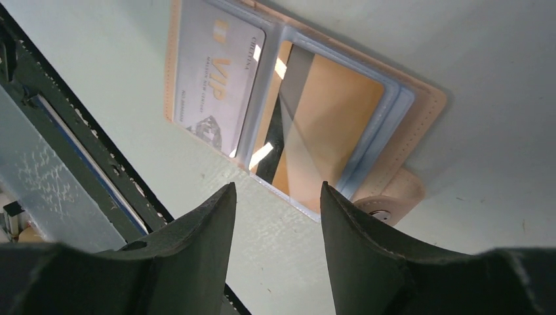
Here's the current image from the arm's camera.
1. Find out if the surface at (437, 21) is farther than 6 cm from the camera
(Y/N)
Y.
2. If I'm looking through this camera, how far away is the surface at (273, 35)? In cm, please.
14.4 cm.
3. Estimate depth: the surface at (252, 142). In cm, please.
17.6 cm.
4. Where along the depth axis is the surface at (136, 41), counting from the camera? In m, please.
0.206 m.
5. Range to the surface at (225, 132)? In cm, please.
18.4 cm.
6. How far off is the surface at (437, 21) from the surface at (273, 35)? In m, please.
0.074 m.
